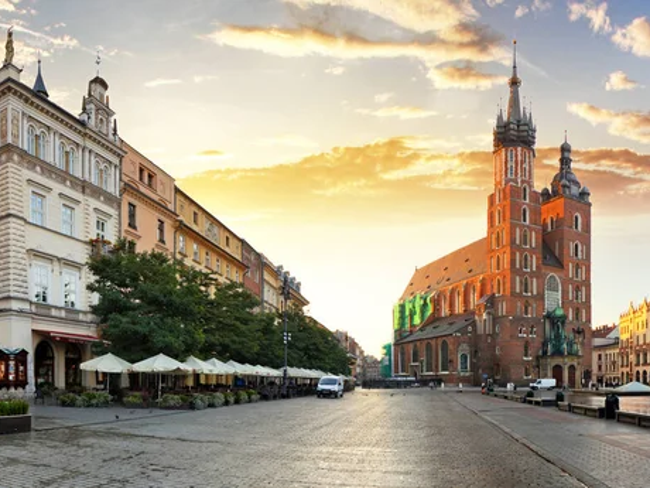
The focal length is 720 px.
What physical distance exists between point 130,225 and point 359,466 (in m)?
38.5

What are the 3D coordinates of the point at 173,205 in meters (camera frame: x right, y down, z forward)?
(-12.05, -3.03, 57.65)

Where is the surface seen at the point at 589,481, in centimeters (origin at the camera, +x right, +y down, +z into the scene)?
(447, 401, 1198)

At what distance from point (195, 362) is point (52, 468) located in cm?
2466

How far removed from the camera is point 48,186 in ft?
130

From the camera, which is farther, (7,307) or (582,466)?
(7,307)

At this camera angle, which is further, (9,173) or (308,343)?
(308,343)

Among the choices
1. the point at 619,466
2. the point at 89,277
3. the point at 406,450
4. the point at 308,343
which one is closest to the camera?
the point at 619,466

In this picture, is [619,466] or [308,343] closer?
[619,466]

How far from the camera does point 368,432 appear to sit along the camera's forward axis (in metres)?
21.9

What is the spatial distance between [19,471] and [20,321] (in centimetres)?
2556

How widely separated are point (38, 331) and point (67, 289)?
3.94 metres

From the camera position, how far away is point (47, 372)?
3959cm

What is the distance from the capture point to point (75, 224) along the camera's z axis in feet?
139

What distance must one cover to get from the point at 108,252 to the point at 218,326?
321 inches

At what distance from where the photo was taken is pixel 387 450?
54.9ft

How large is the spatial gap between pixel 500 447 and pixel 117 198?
34999mm

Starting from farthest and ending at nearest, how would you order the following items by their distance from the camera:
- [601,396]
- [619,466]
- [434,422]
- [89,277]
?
[601,396] → [89,277] → [434,422] → [619,466]

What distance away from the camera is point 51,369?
131 ft

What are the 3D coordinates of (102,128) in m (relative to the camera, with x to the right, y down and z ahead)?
(-14.17, -7.38, 46.41)

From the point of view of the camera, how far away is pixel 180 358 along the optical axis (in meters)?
36.4

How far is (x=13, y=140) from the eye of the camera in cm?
3702

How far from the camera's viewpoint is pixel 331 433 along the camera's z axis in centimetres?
2118
